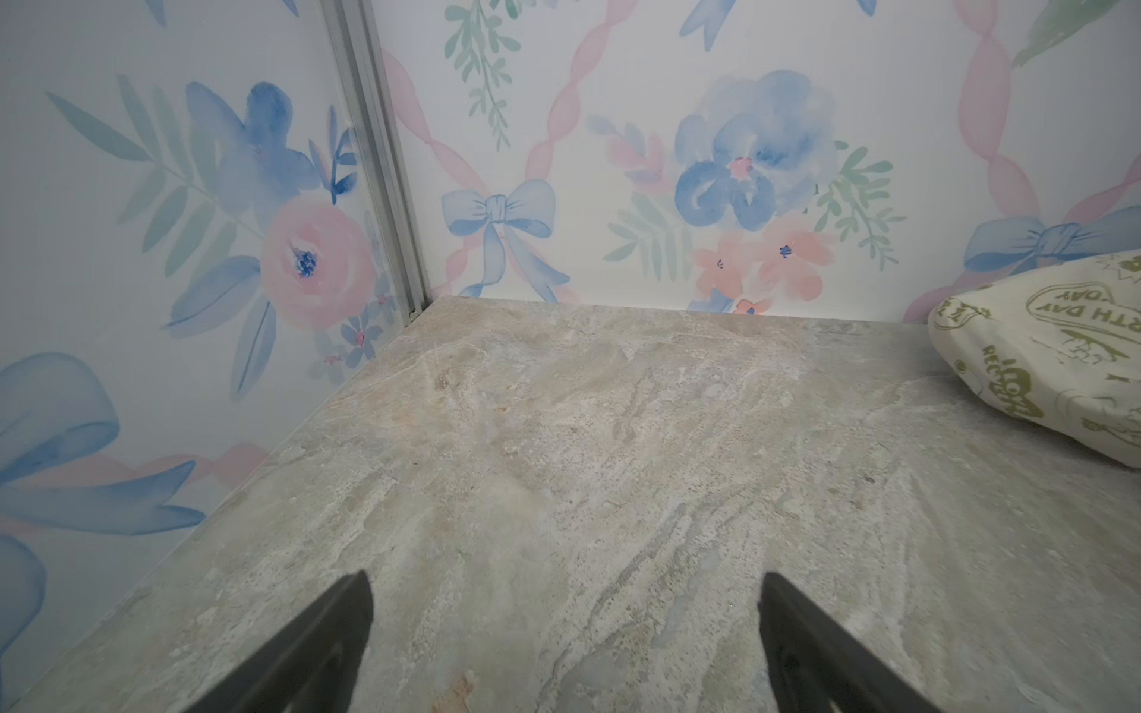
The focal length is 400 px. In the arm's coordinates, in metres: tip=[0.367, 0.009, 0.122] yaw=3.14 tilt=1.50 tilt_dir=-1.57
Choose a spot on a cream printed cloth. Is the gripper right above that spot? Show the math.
Cream printed cloth: at (1028, 372)
Spot straight below the gripper: below the picture
Offset right in the picture ~ 0.304 m
Offset up in the picture ~ 0.161 m
Picture right, in the arm's axes = (cos(yaw), sin(yaw)) = (cos(3.14), sin(3.14)) = (-1.000, 0.002)
Picture up, in the arm's axes = (-sin(yaw), cos(yaw)) = (-0.002, -1.000)
Move = offset right * picture right + offset up * picture up = 0.304 * (-1.000, 0.002) + 0.161 * (-0.002, -1.000) = (-0.304, -0.160) m
Target = tip + move = (0.367, 0.009) + (-0.304, -0.160) = (0.063, -0.151) m
Length of the move = sqrt((-0.304)**2 + (-0.160)**2) = 0.344 m
Lined up (within 0.02 m)? 0.344 >= 0.02, so no
